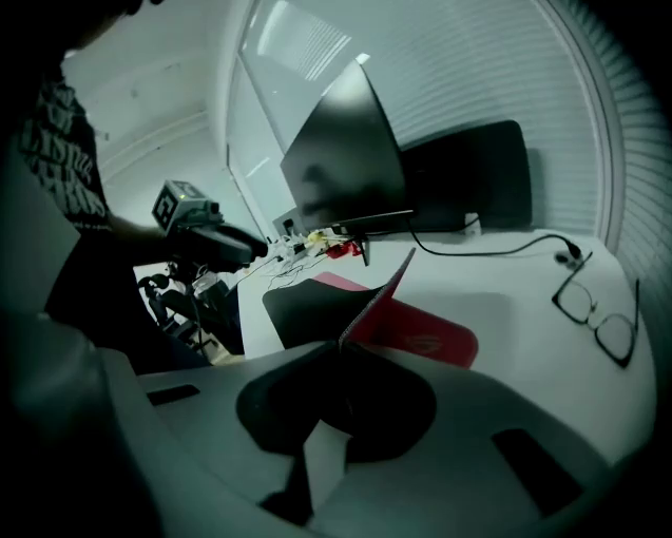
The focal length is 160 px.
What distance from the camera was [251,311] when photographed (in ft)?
1.568

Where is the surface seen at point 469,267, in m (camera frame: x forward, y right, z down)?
(0.259, 0.264, -0.002)

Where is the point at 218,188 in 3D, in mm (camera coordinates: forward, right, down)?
(2085, -1915, -1304)

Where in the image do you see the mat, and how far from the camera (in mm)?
[420,331], 204 mm

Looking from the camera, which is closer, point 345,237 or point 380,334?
point 380,334

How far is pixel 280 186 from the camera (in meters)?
1.091

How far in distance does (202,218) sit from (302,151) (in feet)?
1.455

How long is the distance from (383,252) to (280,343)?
1.214 feet

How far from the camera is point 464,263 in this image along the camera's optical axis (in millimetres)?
275

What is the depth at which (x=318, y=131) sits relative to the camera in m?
0.368

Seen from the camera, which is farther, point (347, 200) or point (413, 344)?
point (347, 200)

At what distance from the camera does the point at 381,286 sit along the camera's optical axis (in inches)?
13.25

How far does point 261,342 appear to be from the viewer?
12.75 inches

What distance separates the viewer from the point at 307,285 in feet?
1.516

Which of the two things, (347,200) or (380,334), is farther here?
(347,200)

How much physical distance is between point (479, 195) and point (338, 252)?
471 millimetres

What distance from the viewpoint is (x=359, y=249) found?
543 millimetres

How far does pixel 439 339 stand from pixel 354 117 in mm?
443
